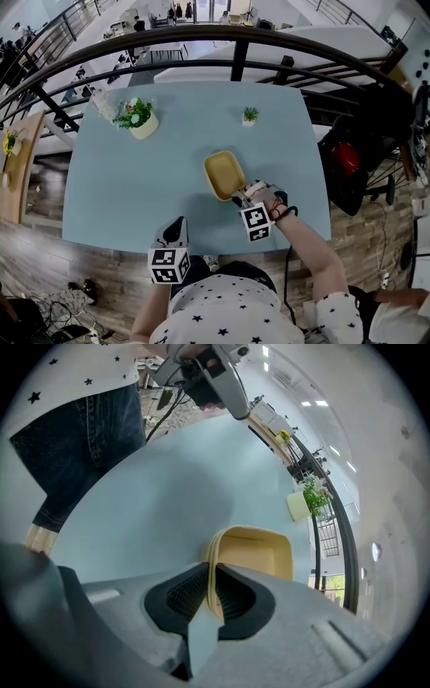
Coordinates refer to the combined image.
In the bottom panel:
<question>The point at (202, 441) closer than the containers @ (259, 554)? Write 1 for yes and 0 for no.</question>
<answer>0</answer>
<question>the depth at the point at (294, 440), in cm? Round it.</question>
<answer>121 centimeters.</answer>
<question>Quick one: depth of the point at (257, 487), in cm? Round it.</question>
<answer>30 centimeters.</answer>
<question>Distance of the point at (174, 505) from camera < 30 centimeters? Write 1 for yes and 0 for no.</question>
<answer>1</answer>
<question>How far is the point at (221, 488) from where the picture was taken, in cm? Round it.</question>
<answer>22 centimeters.</answer>
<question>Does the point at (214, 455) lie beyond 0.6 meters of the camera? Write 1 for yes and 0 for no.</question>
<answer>0</answer>
